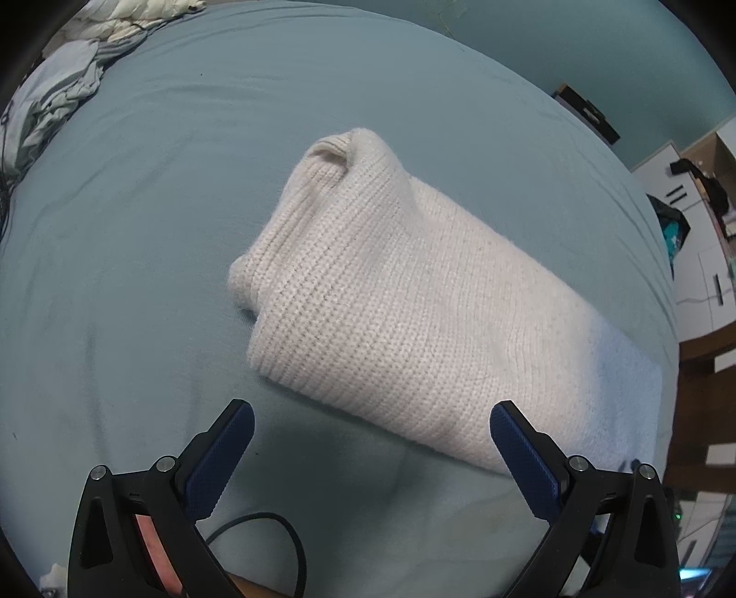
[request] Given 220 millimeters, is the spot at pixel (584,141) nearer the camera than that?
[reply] no
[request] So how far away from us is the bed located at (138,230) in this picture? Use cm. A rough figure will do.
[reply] 16 centimeters
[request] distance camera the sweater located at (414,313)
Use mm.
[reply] 166 millimeters
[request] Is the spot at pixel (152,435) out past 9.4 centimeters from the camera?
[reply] yes
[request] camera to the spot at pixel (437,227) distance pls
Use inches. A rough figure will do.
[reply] 8 inches
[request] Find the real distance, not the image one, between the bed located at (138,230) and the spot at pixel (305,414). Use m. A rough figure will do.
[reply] 0.19 meters
